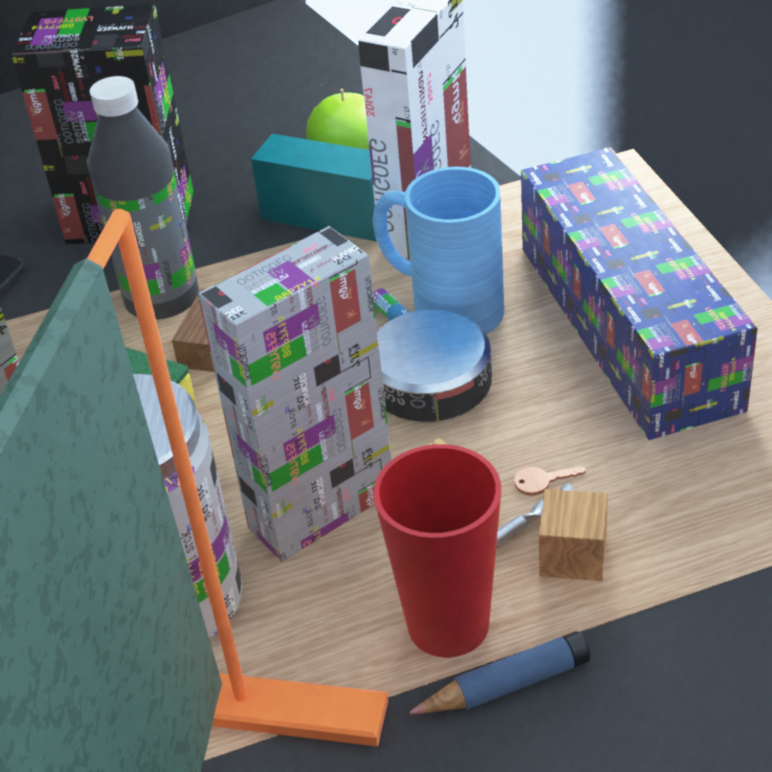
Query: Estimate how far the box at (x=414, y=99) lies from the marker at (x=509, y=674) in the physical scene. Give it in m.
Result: 0.423
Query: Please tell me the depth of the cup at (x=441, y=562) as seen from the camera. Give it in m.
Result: 0.756
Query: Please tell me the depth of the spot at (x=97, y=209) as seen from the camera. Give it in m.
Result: 1.130
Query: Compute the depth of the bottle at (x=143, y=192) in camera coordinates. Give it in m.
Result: 1.000
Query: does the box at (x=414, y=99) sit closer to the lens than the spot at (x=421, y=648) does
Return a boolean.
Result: False
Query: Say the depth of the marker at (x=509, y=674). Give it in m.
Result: 0.793
